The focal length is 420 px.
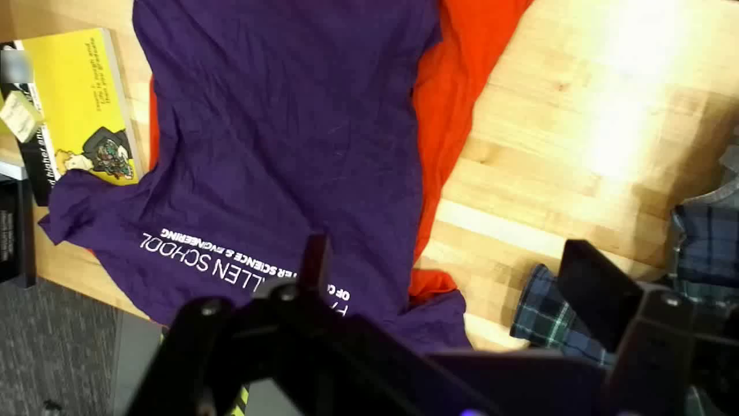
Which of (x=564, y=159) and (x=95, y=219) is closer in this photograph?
(x=564, y=159)

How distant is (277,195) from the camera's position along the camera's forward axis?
50.1 cm

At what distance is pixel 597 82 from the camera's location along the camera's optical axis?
418 mm

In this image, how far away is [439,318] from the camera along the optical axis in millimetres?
487

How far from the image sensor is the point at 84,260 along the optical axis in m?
0.649

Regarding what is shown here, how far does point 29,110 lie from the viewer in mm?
563

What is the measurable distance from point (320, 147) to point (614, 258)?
345mm

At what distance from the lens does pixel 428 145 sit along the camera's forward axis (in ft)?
1.515

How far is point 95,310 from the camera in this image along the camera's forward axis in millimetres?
1798

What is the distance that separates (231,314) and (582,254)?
11.6 centimetres

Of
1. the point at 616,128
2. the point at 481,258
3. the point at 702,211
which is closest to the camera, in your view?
the point at 702,211

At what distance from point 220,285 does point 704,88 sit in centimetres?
56.7

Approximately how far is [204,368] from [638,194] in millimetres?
471

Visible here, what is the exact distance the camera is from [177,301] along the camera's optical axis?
0.597 meters

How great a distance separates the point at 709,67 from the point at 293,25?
404 millimetres

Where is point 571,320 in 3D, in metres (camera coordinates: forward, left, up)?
(0.440, -0.209, -0.117)

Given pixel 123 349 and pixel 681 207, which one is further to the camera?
pixel 123 349

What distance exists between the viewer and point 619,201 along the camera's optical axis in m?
0.443

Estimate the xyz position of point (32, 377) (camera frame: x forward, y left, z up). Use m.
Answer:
(2.023, 1.611, -0.809)

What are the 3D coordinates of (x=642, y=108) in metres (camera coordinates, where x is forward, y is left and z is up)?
(0.415, -0.267, 0.097)

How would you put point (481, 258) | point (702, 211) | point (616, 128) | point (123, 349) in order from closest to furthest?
1. point (702, 211)
2. point (616, 128)
3. point (481, 258)
4. point (123, 349)

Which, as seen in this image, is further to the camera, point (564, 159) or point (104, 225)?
point (104, 225)

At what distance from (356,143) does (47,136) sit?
441mm
